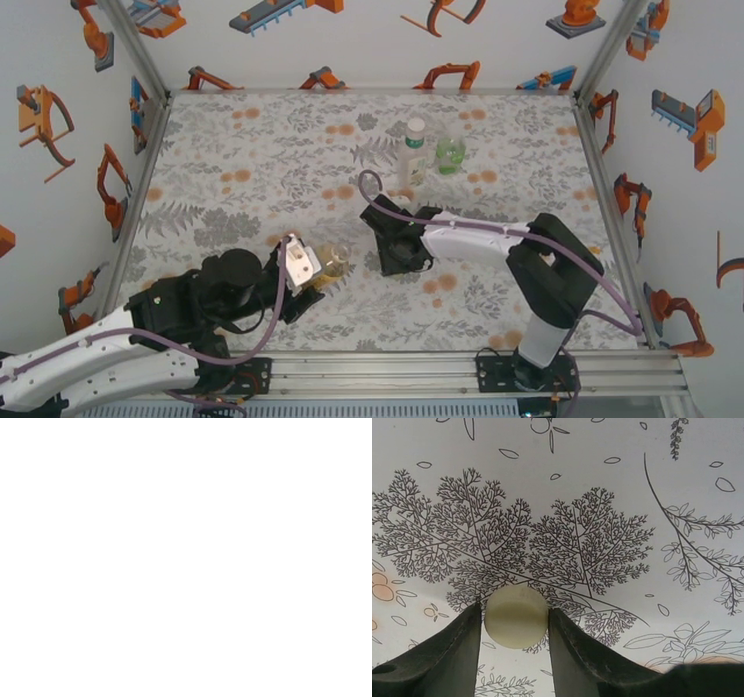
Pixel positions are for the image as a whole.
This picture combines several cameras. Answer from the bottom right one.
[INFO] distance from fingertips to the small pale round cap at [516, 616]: 1.2 cm
